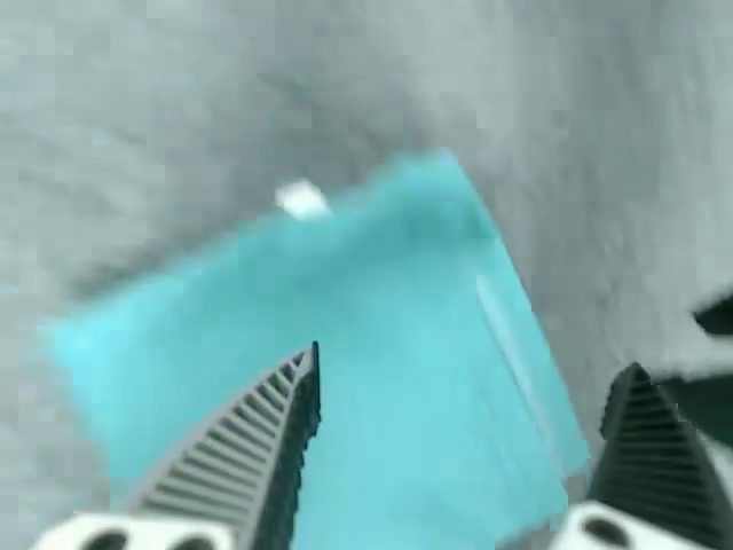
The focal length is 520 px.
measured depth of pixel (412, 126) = 217 mm.
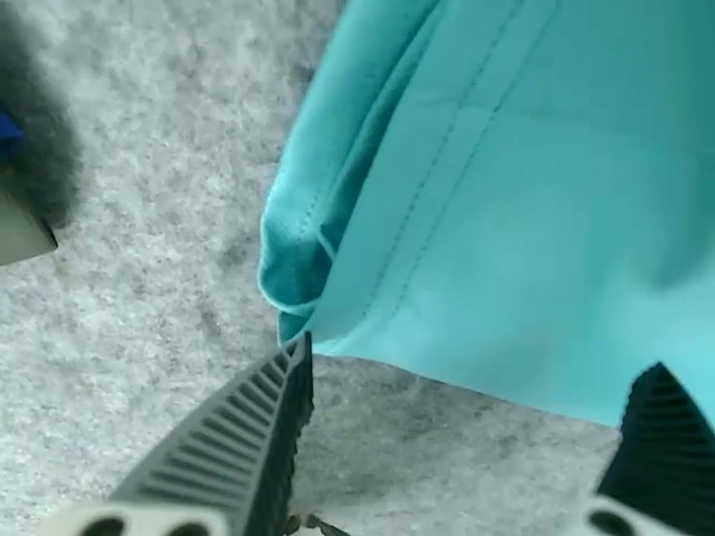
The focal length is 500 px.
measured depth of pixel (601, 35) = 102 mm.
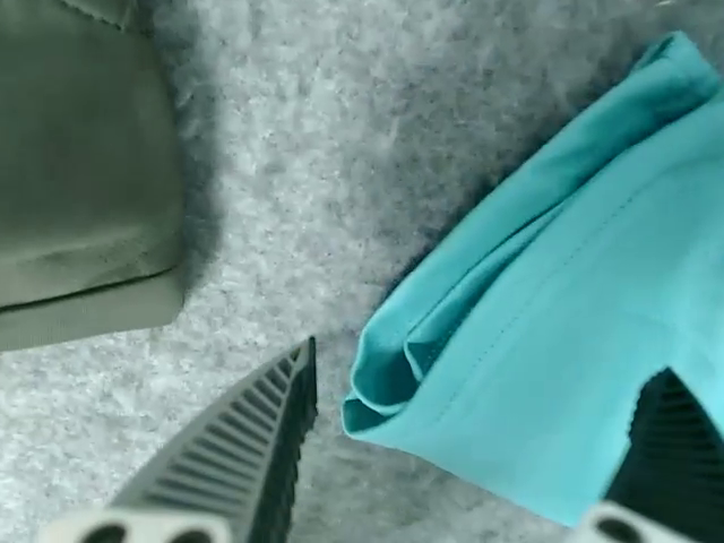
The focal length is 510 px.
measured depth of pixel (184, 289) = 143 mm.
